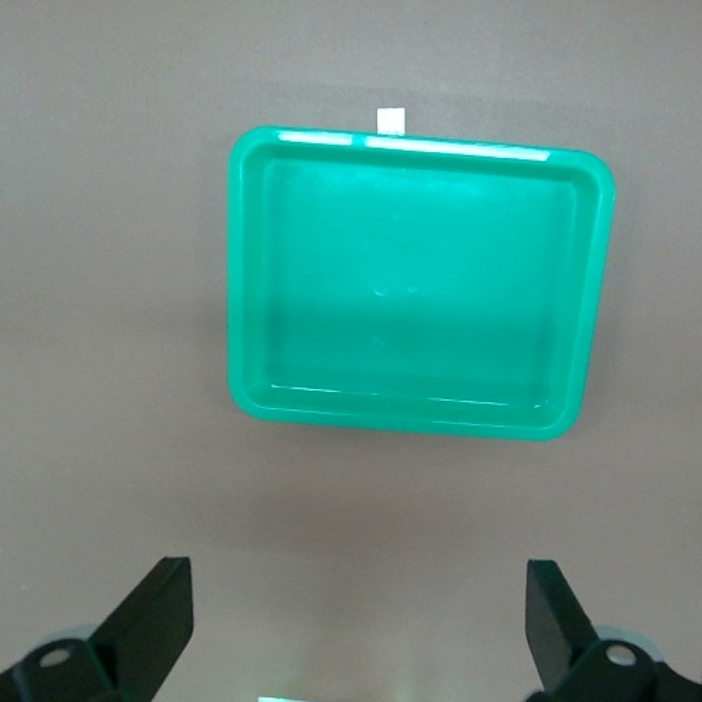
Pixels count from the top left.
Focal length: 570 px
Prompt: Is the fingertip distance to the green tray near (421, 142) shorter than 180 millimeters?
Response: no

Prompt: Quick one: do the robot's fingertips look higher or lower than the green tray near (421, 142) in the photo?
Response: lower

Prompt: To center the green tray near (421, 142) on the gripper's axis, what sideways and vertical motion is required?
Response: 31 millimeters right, 215 millimeters up

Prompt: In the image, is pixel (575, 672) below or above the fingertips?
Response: below

